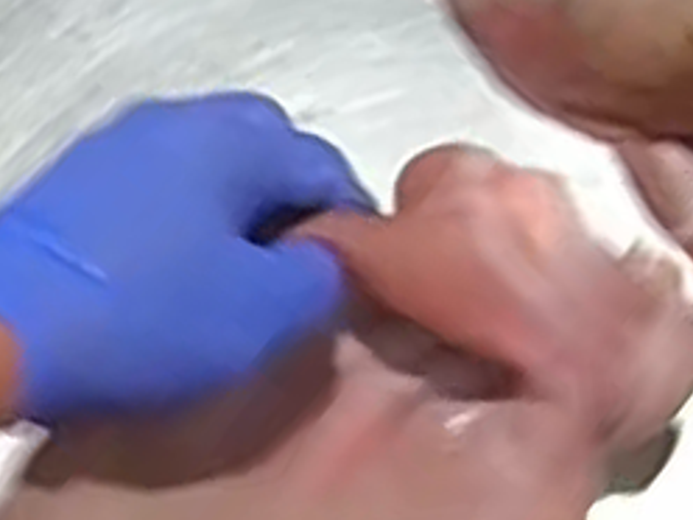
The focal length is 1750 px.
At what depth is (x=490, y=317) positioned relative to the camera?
53.2 centimetres

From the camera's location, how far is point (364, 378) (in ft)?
1.784

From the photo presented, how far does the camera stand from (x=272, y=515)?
51.6 centimetres

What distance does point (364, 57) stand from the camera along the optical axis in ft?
2.199

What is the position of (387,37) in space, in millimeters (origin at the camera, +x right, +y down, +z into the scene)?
(16, -85, 673)

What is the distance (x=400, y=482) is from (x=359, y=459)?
0.017 m

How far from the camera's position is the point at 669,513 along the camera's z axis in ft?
1.969

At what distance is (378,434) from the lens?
0.545m

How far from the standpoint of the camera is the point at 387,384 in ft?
1.799

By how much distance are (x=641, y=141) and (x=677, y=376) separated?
12.4 cm

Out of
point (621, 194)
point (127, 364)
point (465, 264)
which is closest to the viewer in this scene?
point (127, 364)

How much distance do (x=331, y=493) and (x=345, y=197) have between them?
9.1cm

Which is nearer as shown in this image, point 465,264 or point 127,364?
point 127,364

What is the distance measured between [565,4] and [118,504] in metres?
0.251

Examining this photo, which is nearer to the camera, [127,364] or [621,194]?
[127,364]

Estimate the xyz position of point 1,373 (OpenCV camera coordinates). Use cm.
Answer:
(-8.4, 2.8, 42.6)

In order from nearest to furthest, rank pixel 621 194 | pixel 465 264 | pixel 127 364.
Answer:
1. pixel 127 364
2. pixel 465 264
3. pixel 621 194

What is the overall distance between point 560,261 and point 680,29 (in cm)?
11.1

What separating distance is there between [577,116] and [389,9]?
85 mm

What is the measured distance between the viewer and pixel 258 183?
1.569 ft

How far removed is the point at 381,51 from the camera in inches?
26.41

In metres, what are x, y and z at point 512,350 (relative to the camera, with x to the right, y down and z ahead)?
(0.051, 0.028, 0.536)
